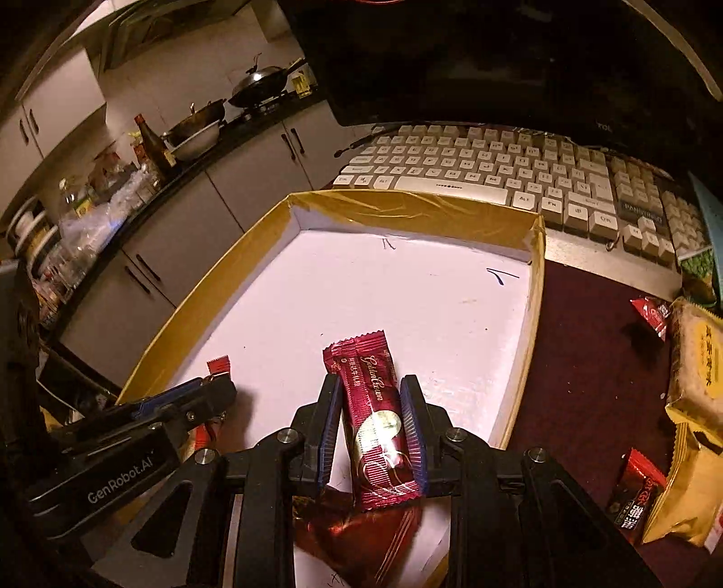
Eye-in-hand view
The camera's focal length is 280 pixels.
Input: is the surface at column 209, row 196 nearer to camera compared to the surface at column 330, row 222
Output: nope
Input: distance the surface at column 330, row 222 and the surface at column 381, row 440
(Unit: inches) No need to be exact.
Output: 8
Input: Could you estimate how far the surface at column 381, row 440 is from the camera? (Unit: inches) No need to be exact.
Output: 4
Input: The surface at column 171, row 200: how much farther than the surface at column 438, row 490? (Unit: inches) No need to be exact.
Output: 24
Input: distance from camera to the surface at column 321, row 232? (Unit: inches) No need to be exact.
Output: 10
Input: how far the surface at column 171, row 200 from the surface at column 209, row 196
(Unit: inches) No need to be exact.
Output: 6
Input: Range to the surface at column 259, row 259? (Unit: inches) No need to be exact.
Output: 10
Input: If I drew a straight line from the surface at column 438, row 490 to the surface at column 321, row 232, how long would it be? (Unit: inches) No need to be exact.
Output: 10
